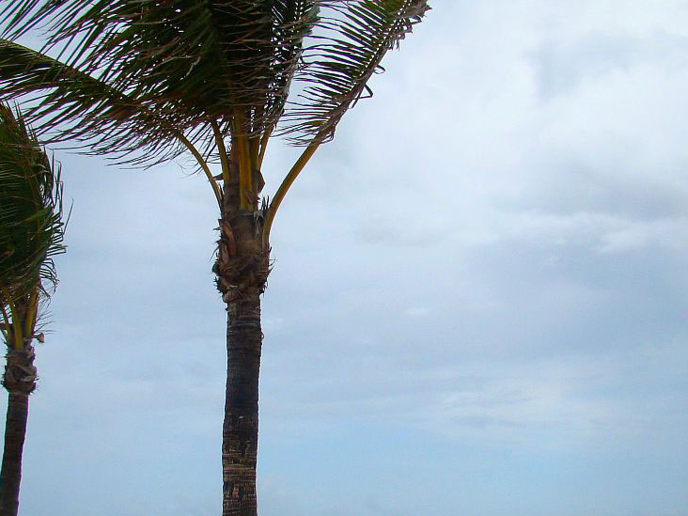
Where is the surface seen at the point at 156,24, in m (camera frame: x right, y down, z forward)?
(-0.92, -1.14, 4.00)

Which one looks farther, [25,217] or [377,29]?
[25,217]

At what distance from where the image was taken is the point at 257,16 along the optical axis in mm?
4290

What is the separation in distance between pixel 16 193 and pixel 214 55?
329 cm

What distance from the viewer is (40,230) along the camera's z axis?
22.5 ft

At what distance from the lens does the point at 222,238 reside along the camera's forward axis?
4.48 metres

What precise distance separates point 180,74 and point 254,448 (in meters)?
1.99

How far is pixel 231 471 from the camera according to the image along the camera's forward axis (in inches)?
163

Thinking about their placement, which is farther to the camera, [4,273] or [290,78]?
[4,273]

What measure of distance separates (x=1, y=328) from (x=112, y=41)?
4526 mm

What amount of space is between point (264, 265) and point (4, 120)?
2910 millimetres

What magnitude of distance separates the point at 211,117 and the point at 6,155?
9.44ft

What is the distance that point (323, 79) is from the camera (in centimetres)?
465

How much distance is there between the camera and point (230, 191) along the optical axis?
4.54m

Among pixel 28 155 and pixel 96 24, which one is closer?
pixel 96 24

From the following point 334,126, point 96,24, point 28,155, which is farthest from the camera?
point 28,155

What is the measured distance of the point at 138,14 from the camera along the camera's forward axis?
3.97 m

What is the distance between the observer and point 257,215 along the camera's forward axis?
4509mm

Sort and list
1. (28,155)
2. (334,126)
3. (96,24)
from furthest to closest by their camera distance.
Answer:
1. (28,155)
2. (334,126)
3. (96,24)

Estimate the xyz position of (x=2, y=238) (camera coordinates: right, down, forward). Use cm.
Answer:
(-288, -17, 673)

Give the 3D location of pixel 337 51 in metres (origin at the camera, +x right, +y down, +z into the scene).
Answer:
(-0.04, -1.16, 4.62)

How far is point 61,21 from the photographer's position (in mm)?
3921

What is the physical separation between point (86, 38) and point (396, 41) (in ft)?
5.49
